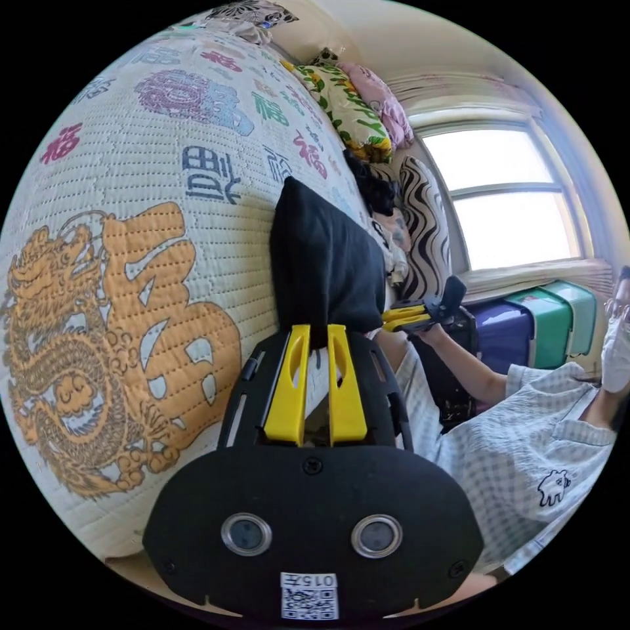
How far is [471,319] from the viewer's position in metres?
0.705

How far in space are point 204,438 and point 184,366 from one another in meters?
0.054

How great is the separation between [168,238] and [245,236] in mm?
78

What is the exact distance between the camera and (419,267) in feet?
2.581

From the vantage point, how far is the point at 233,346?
0.145m

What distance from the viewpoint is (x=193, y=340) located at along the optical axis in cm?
11.7

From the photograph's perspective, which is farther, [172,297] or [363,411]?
[172,297]

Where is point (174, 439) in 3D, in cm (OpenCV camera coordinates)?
(-9.4, 7.8, 8.4)

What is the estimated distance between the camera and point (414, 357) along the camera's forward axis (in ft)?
1.697

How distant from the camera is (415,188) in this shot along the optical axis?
82.4 centimetres

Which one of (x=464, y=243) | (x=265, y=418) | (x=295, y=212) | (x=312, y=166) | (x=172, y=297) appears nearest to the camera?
(x=265, y=418)

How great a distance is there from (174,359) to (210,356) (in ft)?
0.093

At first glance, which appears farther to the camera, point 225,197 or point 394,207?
point 394,207

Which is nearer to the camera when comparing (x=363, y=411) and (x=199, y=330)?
(x=363, y=411)

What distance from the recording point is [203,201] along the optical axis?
126 mm

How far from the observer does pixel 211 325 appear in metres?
0.132

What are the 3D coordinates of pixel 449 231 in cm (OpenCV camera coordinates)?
(105.0, -70.6, 112.4)

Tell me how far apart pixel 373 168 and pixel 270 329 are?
1.406m

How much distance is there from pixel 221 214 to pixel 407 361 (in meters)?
0.543

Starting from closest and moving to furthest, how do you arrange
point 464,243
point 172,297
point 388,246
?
point 172,297 < point 388,246 < point 464,243

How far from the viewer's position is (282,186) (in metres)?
0.222

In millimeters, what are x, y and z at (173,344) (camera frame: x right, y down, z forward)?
(-100, 16, 104)

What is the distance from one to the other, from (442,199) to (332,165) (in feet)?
4.193
